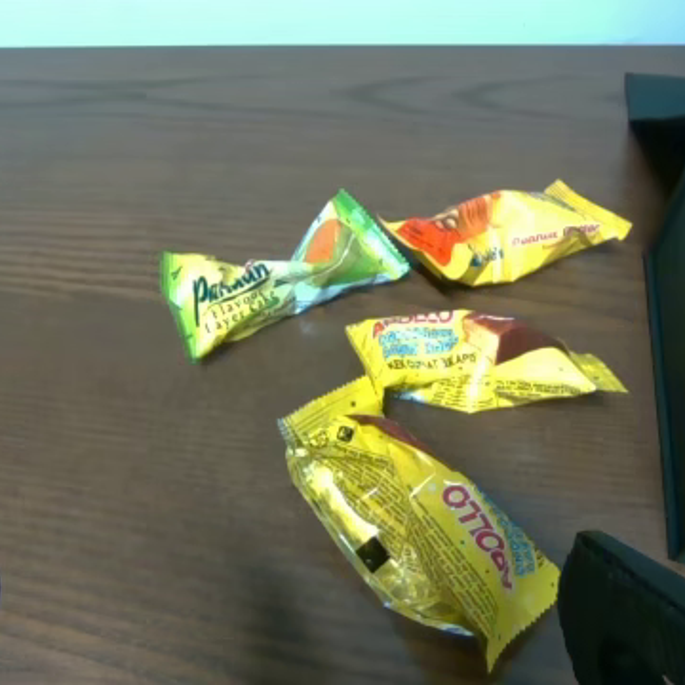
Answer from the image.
In image terms, is the Apollo packet at 465,360 left of the end effector?
Answer: no
In the wrist view, how should the gripper be shifted to sit in line with the yellow packet at 451,564? Use a full sentence.
Answer: In the plane perpendicular to the gripper's axis, the tool must move to align with the yellow packet at 451,564 by 5.9 cm right and 8.0 cm down.
Measure how far the green packet at 227,297 is from the gripper's fingertips. Reply in plain English.
Answer: Straight-line range from the fingertips to the green packet at 227,297: 20.6 cm.
